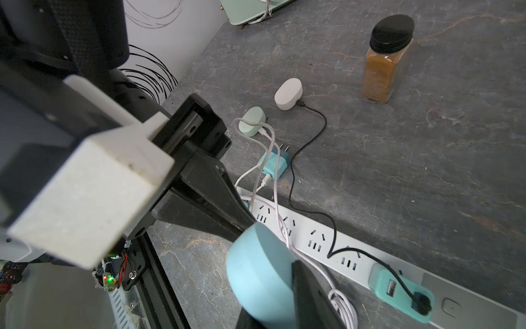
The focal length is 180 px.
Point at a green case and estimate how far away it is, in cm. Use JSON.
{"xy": [255, 115], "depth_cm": 38.6}
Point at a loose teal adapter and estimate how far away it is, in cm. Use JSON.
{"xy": [271, 166], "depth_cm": 32.4}
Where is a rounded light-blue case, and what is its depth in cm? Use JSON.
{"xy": [261, 270], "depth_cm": 6.8}
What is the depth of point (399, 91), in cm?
32.7
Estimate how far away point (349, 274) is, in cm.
24.4
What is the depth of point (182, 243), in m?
0.34
